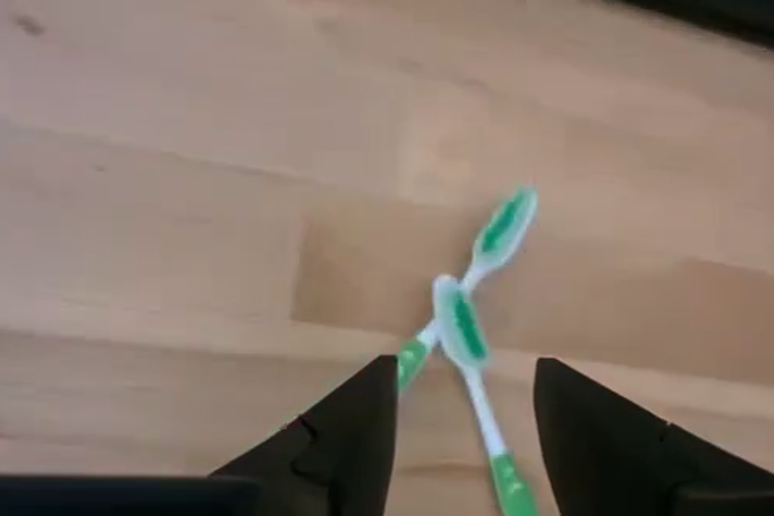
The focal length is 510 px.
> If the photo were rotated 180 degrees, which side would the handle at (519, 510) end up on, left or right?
left
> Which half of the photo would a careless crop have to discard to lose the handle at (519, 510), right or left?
right
